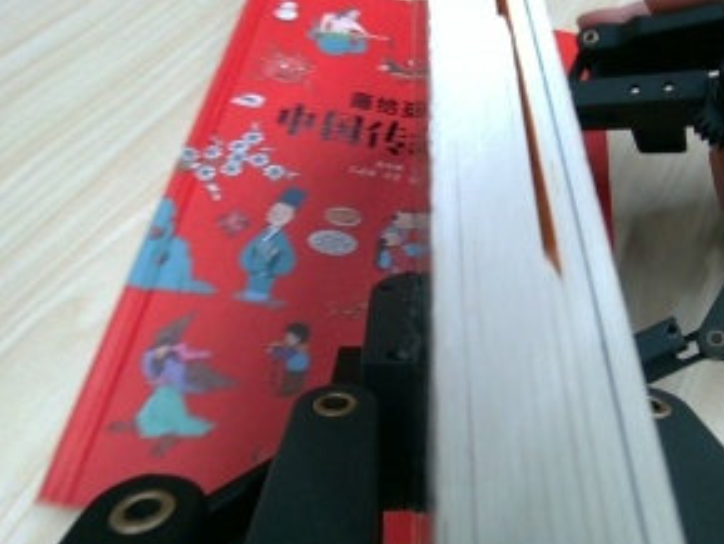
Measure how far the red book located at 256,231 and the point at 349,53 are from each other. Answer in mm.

102 mm.

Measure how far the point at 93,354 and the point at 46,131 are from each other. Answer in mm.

104 mm.

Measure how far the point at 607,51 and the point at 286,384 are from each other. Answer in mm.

157 mm.

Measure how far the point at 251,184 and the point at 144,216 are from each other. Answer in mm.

44 mm.

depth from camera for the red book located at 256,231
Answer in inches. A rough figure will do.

8 in.

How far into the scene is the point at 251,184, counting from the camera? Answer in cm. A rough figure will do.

21 cm.

